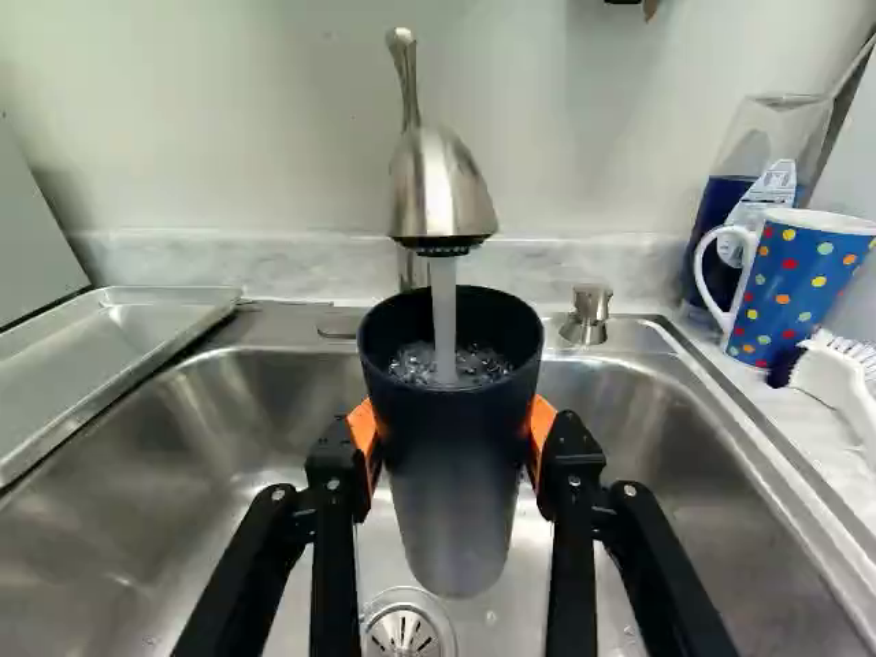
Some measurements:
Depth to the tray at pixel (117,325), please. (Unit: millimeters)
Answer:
That's 484 mm.
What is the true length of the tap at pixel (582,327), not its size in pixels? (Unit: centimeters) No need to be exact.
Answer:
Estimated 7 cm.
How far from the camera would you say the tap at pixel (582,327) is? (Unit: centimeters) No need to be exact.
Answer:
Close to 38 cm.
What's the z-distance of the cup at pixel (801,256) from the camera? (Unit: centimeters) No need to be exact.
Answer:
It's 27 cm away.
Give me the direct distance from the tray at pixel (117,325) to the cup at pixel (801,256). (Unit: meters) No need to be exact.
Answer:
Estimated: 0.83 m.
